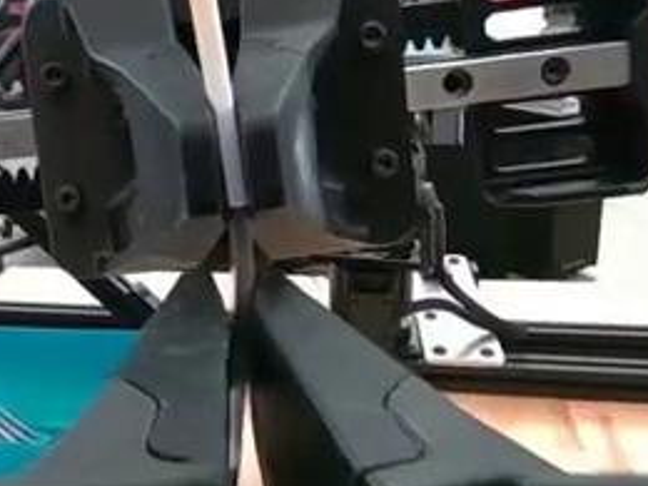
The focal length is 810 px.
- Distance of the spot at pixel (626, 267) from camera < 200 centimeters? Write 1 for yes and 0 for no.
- 0
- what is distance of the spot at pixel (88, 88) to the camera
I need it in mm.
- Around 150 millimeters.
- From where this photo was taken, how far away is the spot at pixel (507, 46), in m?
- I'd estimate 0.188 meters.
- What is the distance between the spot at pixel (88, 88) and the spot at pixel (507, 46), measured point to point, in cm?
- Somewhere around 9.3 centimeters.
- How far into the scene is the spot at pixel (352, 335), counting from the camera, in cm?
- The spot at pixel (352, 335) sits about 8.7 centimeters away.
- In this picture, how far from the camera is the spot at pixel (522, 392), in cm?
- It's roughly 58.7 centimeters from the lens.
